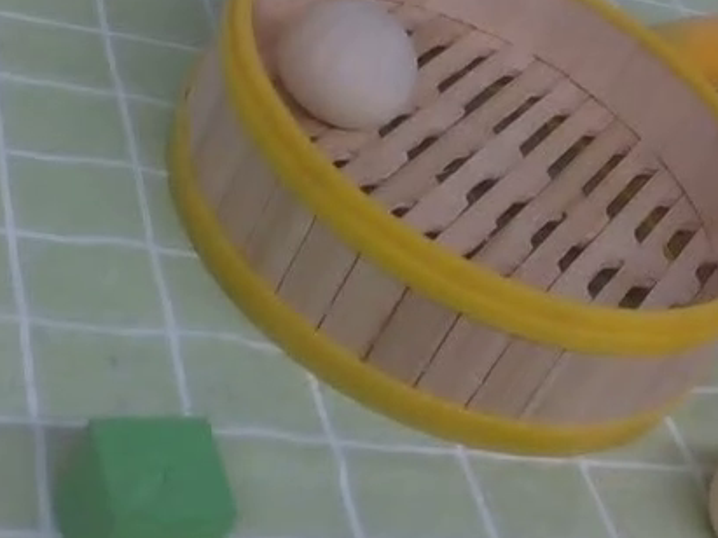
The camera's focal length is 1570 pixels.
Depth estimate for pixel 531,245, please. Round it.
58 centimeters
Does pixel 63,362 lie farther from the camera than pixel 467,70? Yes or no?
no
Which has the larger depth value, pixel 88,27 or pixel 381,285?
pixel 88,27
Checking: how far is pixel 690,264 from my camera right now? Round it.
60 centimeters
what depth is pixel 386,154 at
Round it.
58 centimeters
